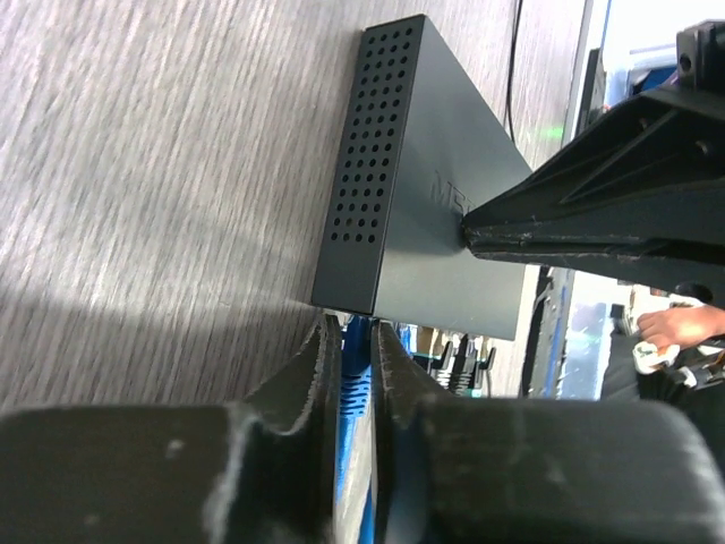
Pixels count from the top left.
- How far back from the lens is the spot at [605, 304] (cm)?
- 77.6 cm.
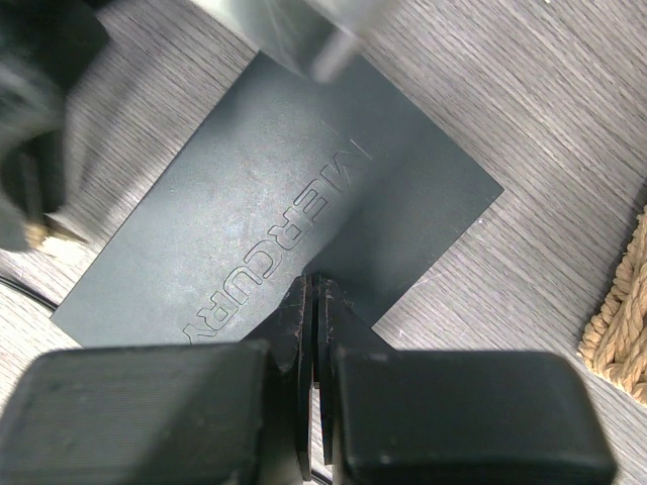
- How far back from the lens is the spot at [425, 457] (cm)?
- 3.0 cm.
